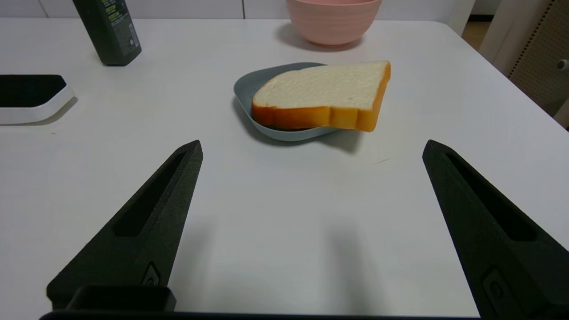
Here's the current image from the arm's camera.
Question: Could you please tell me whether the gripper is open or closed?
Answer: It is open.

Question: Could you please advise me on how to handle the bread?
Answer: Please grip it lightly by its edges, as it is soft and could be squashed or torn.

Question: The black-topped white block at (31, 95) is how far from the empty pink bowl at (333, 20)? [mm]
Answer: 377

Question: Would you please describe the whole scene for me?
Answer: A white tabletop holds a grey dish with a slice of bread resting on it, and a pink bowl stands behind it. On the left are a white object with a black top and a dark, upright item that is partly out of view. Two black gripper fingers reach in from the lower corners.

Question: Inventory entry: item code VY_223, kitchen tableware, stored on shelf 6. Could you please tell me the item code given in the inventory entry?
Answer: The item code is VY_223.

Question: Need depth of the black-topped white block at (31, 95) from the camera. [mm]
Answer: 307

